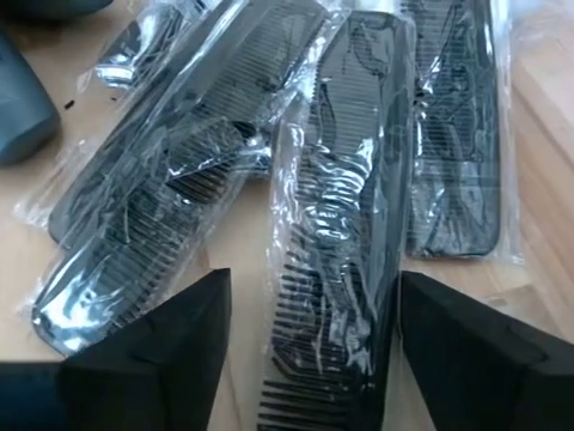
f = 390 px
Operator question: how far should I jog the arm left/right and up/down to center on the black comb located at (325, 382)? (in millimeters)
right: 1mm and down: 12mm
